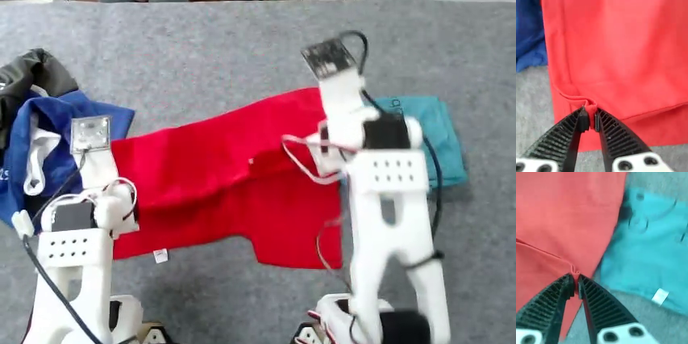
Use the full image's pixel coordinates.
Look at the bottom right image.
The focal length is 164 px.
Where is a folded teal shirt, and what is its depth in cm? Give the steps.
Location: (659, 256)
Edges: (648, 298), (683, 201)
Size in pixels = √((683 − 648)² + (298 − 201)²) = 103 px
Real size ≈ 13.9 cm
Depth = focal length × real size / size in pixels = 164 × 13.9 / 103 = 22.1 cm
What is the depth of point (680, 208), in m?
0.220
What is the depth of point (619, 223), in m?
0.218
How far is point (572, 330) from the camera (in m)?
0.239
